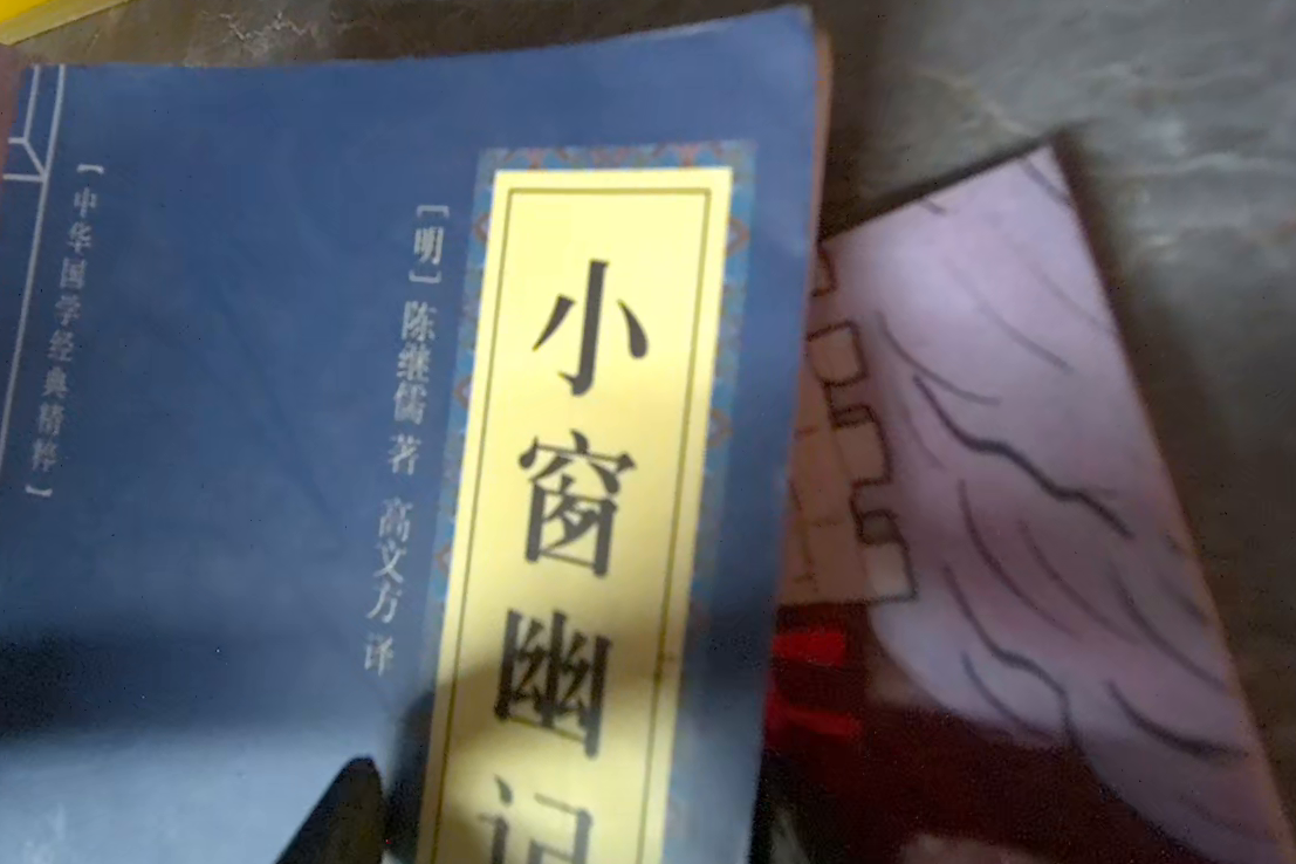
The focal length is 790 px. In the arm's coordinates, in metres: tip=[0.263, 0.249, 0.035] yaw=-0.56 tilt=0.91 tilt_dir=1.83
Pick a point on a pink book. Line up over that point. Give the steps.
Pink book: pixel (1005, 699)
Going straight down, the gripper lands at: (542, 811)
Gap right in the picture ≈ 0.046 m
Gap up in the picture ≈ 0.017 m
Picture right, in the arm's axes = (cos(yaw), sin(yaw)) = (cos(-0.56), sin(-0.56)) = (0.847, -0.531)
Picture up, in the arm's axes = (-sin(yaw), cos(yaw)) = (0.531, 0.847)
Move = gap right × picture right + gap up × picture up = 0.046 × (0.847, -0.531) + 0.017 × (0.531, 0.847) = (0.048, -0.010) m
New position = tip + move = (0.263, 0.249) + (0.048, -0.010) = (0.311, 0.239) m
Length of the move = √(0.048² + (-0.010)²) = 0.049 m
Lined up before the move (within 0.02 m)? 0.049 ≥ 0.02, so no
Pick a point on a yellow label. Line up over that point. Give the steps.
Yellow label: pixel (607, 246)
Going straight down, the gripper lands at: (542, 811)
Gap right in the picture ≈ 0.012 m
Gap up in the picture ≈ 0.062 m
Picture right, in the arm's axes = (cos(yaw), sin(yaw)) = (cos(-0.56), sin(-0.56)) = (0.847, -0.531)
Picture up, in the arm's axes = (-sin(yaw), cos(yaw)) = (0.531, 0.847)
Move = gap right × picture right + gap up × picture up = 0.012 × (0.847, -0.531) + 0.062 × (0.531, 0.847) = (0.043, 0.046) m
New position = tip + move = (0.263, 0.249) + (0.043, 0.046) = (0.306, 0.295) m
Length of the move = √(0.043² + 0.046²) = 0.063 m
Lined up before the move (within 0.02 m)? 0.063 ≥ 0.02, so no
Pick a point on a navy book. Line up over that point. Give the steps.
Navy book: pixel (381, 397)
Going straight down, the gripper lands at: (542, 811)
Gap right in the picture ≈ -0.018 m
Gap up in the picture ≈ 0.047 m
Picture right, in the arm's axes = (cos(yaw), sin(yaw)) = (cos(-0.56), sin(-0.56)) = (0.847, -0.531)
Picture up, in the arm's axes = (-sin(yaw), cos(yaw)) = (0.531, 0.847)
Move = gap right × picture right + gap up × picture up = -0.018 × (0.847, -0.531) + 0.047 × (0.531, 0.847) = (0.010, 0.049) m
New position = tip + move = (0.263, 0.249) + (0.010, 0.049) = (0.273, 0.298) m
Length of the move = √(0.010² + 0.049²) = 0.050 m
Lined up before the move (within 0.02 m)? 0.050 ≥ 0.02, so no
